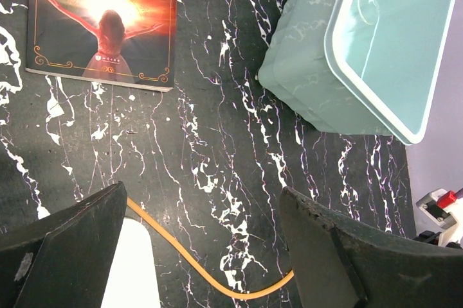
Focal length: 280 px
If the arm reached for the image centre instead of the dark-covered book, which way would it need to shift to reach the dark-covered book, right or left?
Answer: left
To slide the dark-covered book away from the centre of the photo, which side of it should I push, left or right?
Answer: right
